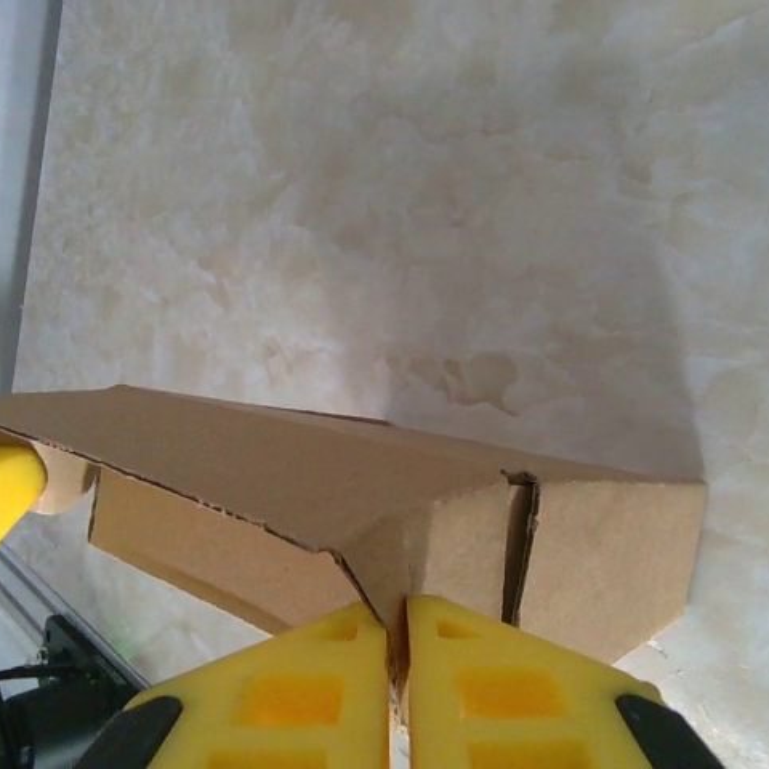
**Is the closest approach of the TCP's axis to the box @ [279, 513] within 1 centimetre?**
No.

